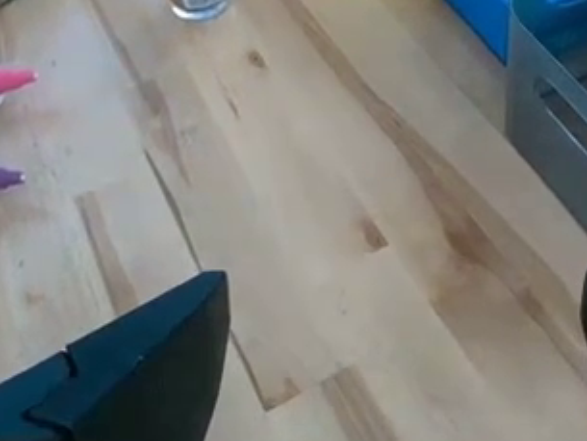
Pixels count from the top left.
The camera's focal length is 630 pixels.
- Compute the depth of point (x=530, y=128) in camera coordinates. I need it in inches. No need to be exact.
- around 12 inches
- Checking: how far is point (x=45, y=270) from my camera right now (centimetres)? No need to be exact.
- around 33 centimetres
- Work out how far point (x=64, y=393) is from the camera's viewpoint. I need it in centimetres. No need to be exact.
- around 7 centimetres
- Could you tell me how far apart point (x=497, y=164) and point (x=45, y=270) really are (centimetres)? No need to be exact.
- around 24 centimetres
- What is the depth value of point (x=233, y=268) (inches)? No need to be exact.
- around 12 inches
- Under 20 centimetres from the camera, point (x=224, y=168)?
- no
